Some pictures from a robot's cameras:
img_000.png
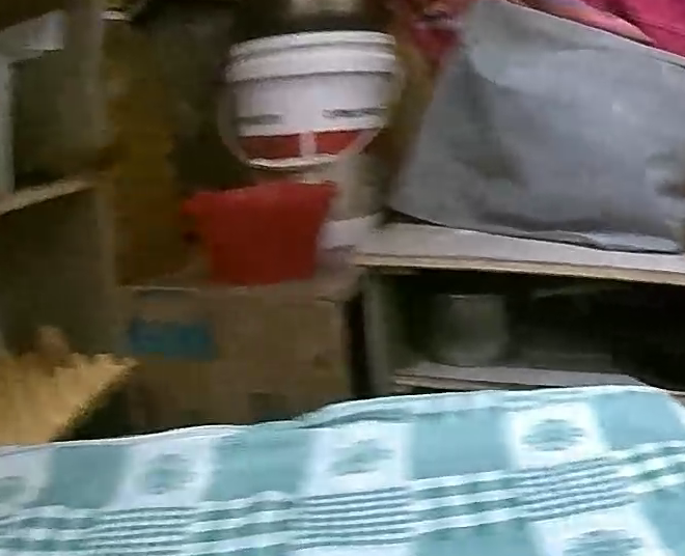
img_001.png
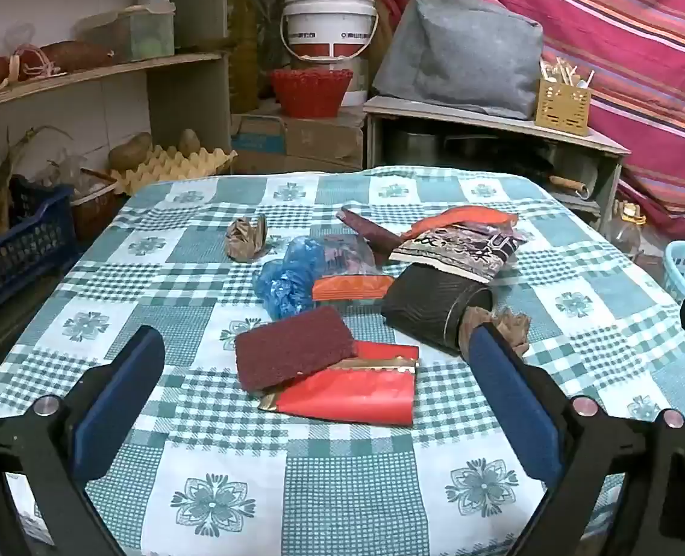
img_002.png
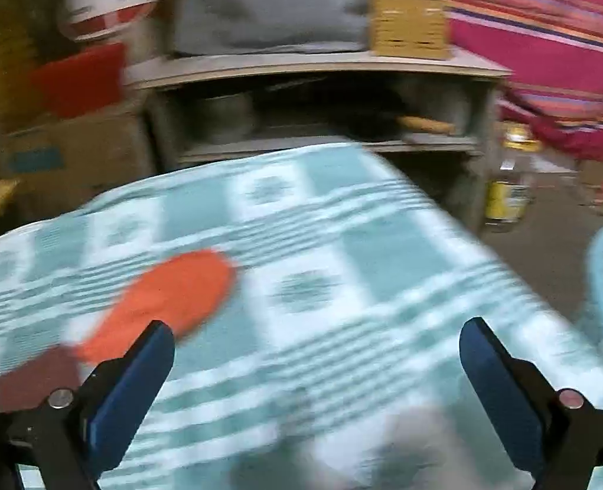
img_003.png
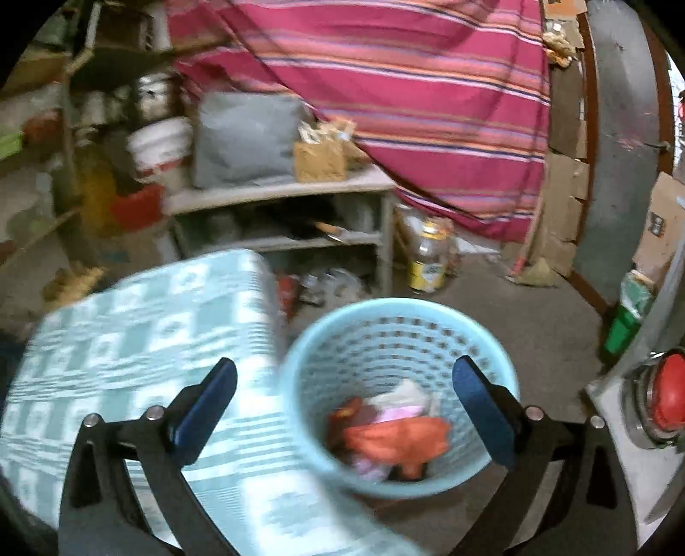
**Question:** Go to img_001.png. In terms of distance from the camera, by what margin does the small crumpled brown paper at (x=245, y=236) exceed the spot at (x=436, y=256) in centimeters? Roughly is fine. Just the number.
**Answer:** 7

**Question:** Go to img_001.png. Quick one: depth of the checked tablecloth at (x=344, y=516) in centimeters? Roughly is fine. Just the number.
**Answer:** 18

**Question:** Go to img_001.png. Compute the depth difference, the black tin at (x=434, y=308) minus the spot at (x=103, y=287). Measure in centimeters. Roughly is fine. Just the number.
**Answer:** -6

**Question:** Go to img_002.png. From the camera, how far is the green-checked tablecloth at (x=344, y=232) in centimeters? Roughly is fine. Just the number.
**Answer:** 32

